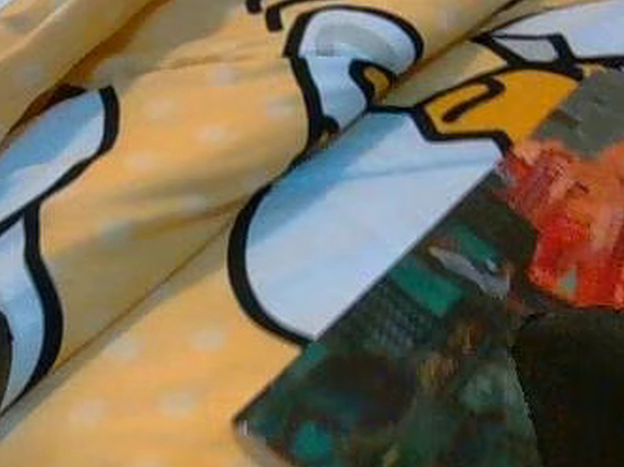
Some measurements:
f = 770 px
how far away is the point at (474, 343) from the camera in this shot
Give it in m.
0.222 m, roughly.
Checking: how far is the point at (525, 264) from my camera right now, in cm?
That's 24.3 cm.
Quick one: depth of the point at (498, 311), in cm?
The point at (498, 311) sits about 23.0 cm away.
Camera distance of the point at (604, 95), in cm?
It's about 30.0 cm away.
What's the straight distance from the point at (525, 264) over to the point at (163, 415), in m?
Roughly 0.118 m.
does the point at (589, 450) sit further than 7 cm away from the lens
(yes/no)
yes
